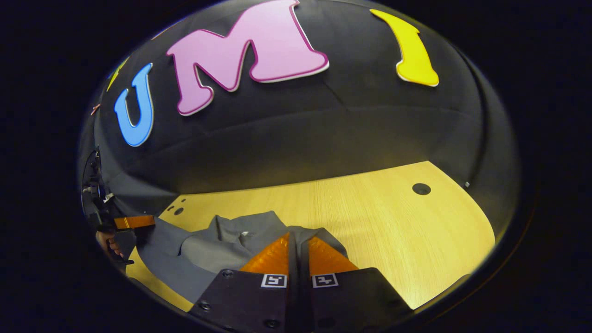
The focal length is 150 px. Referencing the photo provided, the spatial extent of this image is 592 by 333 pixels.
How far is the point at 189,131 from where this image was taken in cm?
32.0

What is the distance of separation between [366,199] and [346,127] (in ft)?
0.675

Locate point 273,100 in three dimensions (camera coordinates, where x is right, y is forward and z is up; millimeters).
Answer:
(-47, 286, 158)

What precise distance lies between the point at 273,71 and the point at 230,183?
40.7cm

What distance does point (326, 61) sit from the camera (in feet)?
0.723

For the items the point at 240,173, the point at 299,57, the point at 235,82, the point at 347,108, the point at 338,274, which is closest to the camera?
the point at 338,274

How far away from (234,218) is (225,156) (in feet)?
0.650

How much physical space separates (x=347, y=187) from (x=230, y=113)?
375 mm

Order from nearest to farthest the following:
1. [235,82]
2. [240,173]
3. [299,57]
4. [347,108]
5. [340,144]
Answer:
[299,57], [235,82], [347,108], [340,144], [240,173]

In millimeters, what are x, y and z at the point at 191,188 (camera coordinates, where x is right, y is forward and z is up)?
(-436, 503, -101)

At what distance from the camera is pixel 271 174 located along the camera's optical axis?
0.434 m

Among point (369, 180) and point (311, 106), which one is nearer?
point (311, 106)

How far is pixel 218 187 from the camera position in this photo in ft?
1.611

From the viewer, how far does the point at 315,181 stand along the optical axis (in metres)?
0.454

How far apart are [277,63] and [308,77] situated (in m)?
0.071

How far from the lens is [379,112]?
295 millimetres

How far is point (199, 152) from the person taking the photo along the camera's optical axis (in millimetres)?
371

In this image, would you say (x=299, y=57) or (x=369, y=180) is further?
(x=369, y=180)

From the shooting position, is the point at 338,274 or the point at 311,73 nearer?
the point at 338,274

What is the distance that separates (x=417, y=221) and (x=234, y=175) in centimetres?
51.4

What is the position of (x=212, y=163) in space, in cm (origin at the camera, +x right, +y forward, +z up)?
(-25.2, 40.1, 1.3)

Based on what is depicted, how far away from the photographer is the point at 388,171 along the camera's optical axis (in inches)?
16.10

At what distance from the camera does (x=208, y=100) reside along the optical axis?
0.267m
